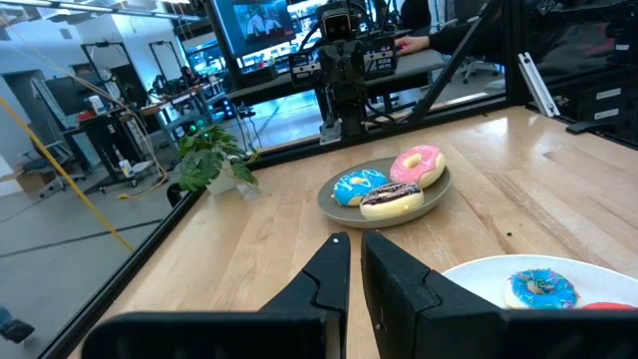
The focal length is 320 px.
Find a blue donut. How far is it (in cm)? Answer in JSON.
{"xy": [364, 179], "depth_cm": 47.5}
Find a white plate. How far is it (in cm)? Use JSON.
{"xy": [603, 285], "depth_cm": 23.7}
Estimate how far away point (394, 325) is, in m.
0.07
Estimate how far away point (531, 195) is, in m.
0.39
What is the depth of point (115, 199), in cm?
369.7
